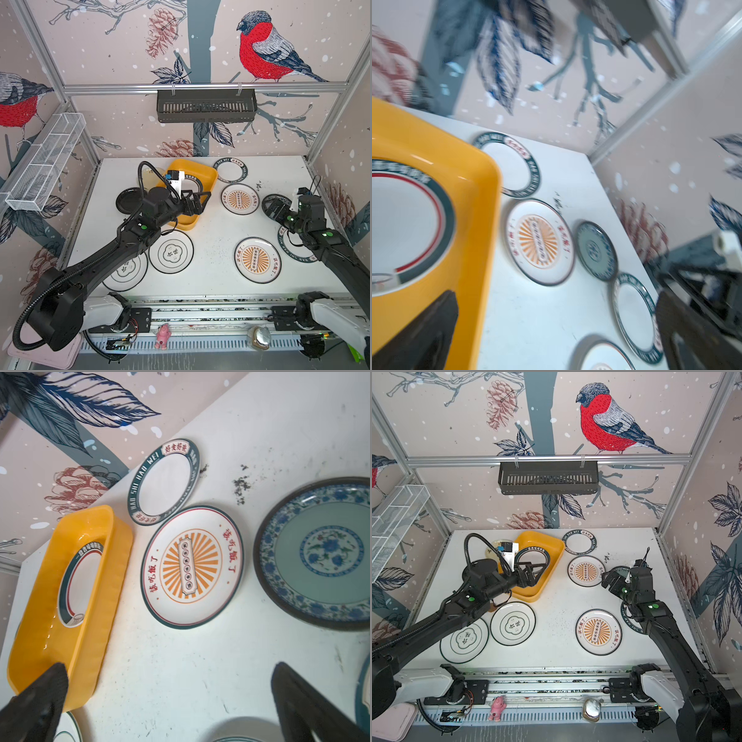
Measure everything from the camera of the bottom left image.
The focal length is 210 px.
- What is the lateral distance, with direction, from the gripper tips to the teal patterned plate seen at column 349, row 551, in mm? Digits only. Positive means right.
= 186
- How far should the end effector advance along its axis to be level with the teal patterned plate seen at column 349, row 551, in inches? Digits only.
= 5.0
